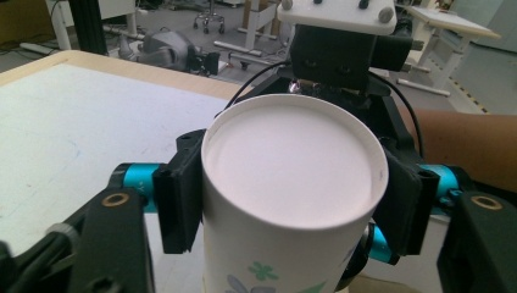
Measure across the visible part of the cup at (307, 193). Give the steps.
Actual size ≈ 5.4 cm
Endpoints: (204, 193), (384, 193)
Size in pixels = 384 − 204 = 180 px
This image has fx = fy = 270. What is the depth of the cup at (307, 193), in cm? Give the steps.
Depth = focal length × actual size ÷ size in pixels = 270 × 5.4 ÷ 180 = 8.1 cm
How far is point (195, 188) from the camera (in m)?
0.085
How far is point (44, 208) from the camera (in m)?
0.246
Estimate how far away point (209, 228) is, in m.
0.090
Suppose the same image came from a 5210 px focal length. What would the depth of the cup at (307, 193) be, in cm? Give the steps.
Depth = focal length × actual size ÷ size in pixels = 5210 × 5.4 ÷ 180 = 156.3 cm
